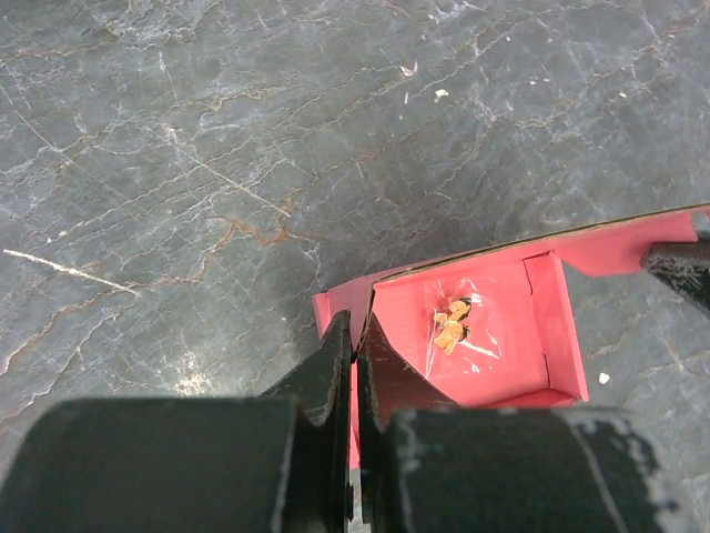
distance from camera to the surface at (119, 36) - 23.9 cm
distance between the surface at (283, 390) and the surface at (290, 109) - 20.5 cm
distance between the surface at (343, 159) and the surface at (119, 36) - 14.1 cm
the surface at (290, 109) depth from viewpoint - 25.1 cm
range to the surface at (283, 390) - 8.4 cm
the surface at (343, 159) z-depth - 25.4 cm
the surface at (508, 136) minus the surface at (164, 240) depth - 4.3 cm
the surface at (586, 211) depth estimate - 27.8 cm
